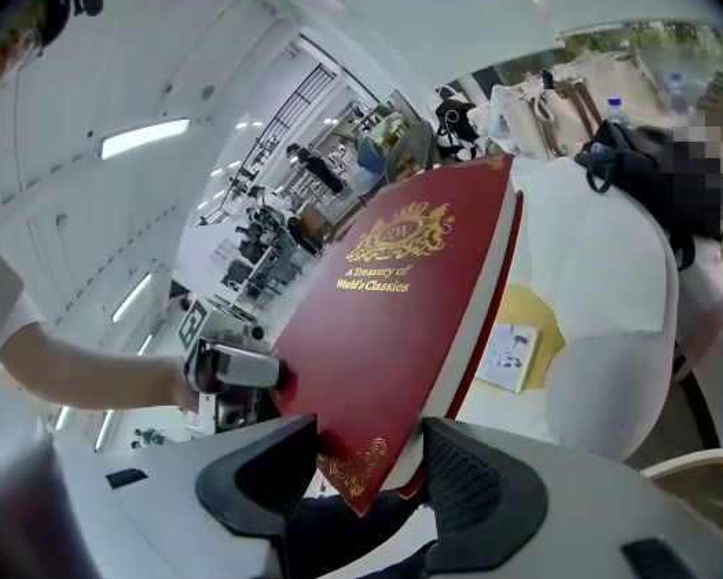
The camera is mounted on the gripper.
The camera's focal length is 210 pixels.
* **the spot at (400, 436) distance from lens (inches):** 3.1
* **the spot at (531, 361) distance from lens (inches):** 17.5
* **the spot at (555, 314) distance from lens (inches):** 17.7
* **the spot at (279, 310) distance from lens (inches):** 146.9
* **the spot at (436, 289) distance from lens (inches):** 4.2
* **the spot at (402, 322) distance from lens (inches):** 4.2
